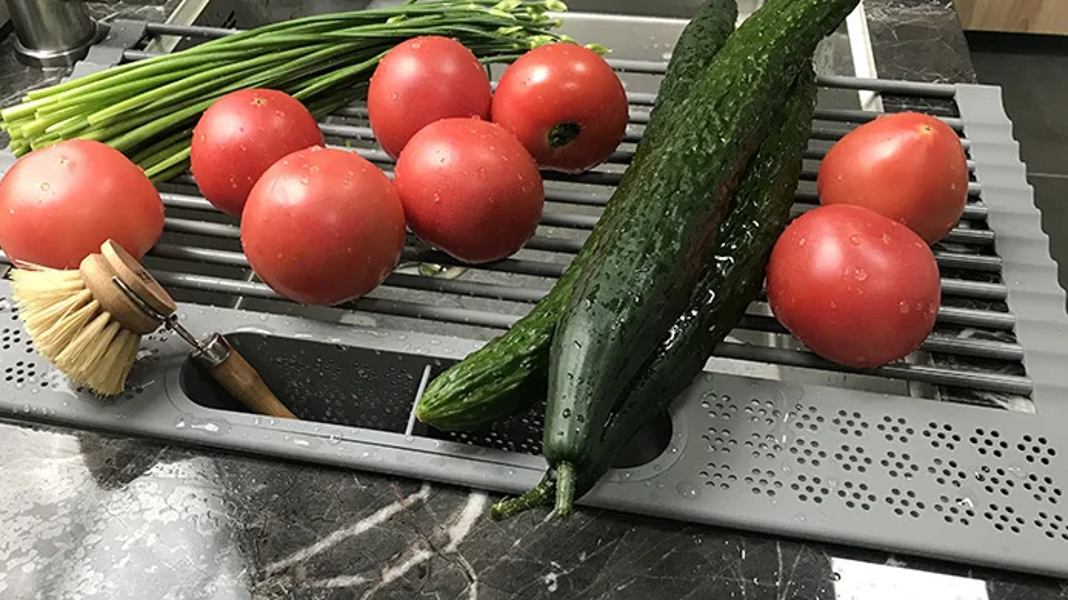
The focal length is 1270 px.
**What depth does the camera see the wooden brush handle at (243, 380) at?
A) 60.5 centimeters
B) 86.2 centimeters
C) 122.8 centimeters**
A

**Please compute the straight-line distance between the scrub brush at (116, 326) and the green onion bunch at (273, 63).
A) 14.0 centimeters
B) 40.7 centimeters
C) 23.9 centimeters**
C

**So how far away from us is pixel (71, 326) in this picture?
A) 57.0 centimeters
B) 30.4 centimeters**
A

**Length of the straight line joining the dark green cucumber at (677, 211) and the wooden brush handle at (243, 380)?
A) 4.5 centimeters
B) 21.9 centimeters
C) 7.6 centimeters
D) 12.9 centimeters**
B

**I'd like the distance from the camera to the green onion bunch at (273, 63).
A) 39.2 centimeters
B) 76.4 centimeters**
B

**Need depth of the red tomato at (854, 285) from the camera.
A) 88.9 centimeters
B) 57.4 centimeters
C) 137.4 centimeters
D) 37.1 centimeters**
B

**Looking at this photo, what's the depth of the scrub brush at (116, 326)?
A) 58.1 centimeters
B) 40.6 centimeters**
A

